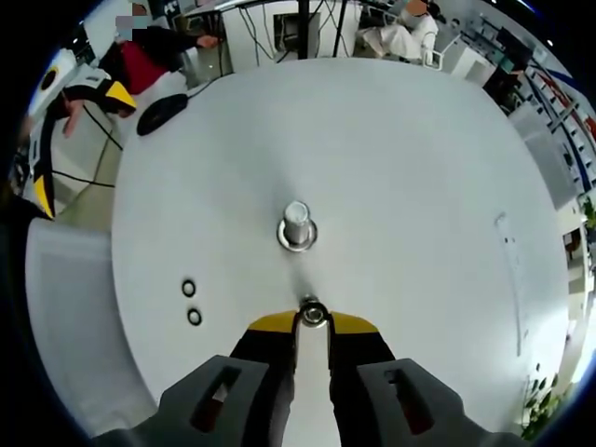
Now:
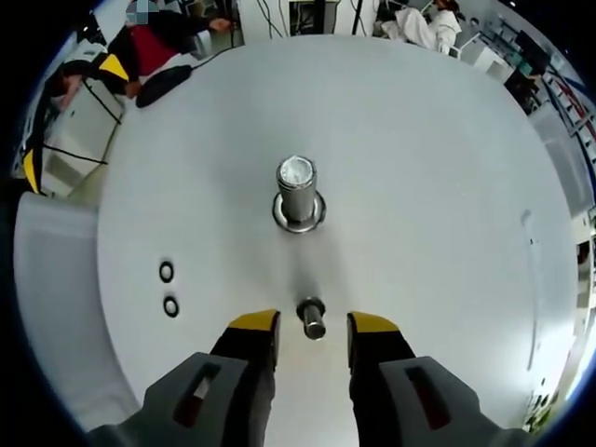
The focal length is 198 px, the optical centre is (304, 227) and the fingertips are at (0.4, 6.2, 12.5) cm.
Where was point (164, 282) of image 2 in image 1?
[187, 297]
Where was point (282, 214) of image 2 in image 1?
[284, 237]
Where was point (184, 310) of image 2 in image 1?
[206, 319]
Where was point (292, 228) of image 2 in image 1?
[293, 248]
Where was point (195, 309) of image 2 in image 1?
[217, 318]
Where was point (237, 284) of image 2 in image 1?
[252, 295]
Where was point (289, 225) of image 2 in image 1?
[290, 246]
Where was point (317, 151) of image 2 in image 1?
[307, 173]
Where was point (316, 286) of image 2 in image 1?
[314, 293]
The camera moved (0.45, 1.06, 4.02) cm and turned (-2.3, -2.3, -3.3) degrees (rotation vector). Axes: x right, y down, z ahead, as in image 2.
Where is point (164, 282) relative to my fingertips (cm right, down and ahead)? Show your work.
Match in image 1: (187, 297)
Lens distortion: too large to triangulate
Estimated depth ~ 13.6 cm
Right of the camera ~ -12.1 cm
Down from the camera ~ 4.8 cm
Offset = (right, down, depth) - fingertips = (-12.1, 4.8, 13.6) - (0.4, 6.2, 12.5) = (-12.5, -1.4, 1.1) cm
Between the fingers? no
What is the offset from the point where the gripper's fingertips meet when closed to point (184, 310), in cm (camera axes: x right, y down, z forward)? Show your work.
Match in image 1: (206, 319)
Lens distortion: too large to triangulate
Estimated depth ~ 13.1 cm
Right of the camera ~ -9.9 cm
Down from the camera ~ 6.8 cm
Offset = (right, down, depth) - fingertips = (-9.9, 6.8, 13.1) - (0.4, 6.2, 12.5) = (-10.3, 0.6, 0.6) cm
Between the fingers? no
